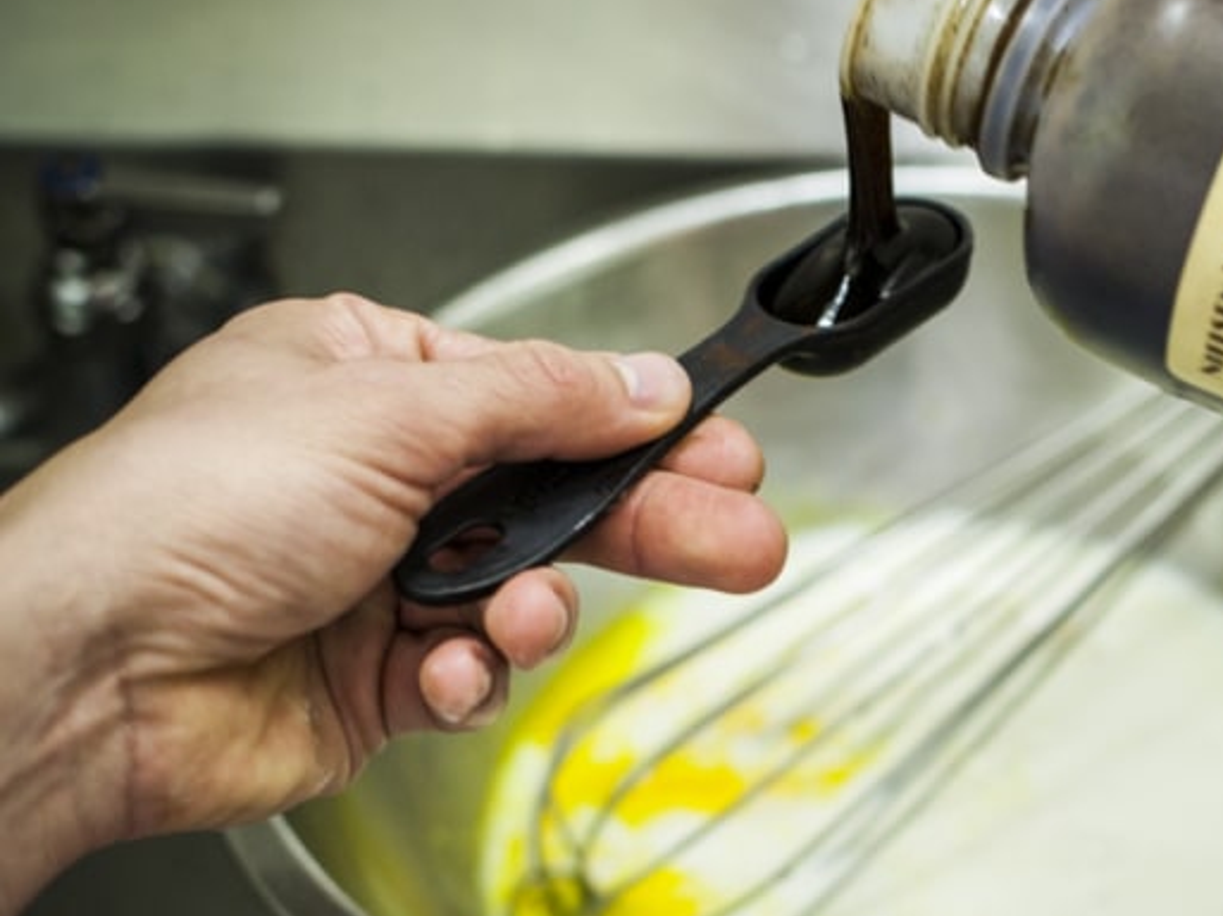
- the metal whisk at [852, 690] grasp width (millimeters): 71
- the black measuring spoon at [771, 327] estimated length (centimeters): 14.3
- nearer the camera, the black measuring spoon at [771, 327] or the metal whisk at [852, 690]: black measuring spoon
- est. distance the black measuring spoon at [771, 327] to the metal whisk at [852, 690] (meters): 0.220
